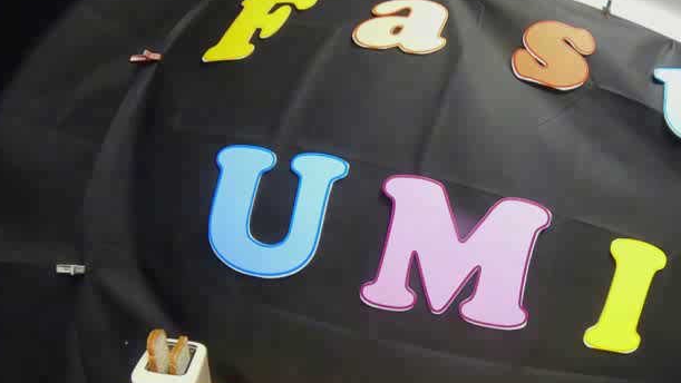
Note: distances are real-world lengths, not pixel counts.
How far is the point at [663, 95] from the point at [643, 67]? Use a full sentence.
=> A string stretched from the point at [663, 95] to the point at [643, 67] would measure 10.2 cm.
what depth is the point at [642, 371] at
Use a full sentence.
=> Judging by eye, the point at [642, 371] is 51.5 cm from the camera.
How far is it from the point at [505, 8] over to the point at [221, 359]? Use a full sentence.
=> The point at [221, 359] lies at a distance from the point at [505, 8] of about 118.0 cm.
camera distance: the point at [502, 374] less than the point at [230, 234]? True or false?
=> True
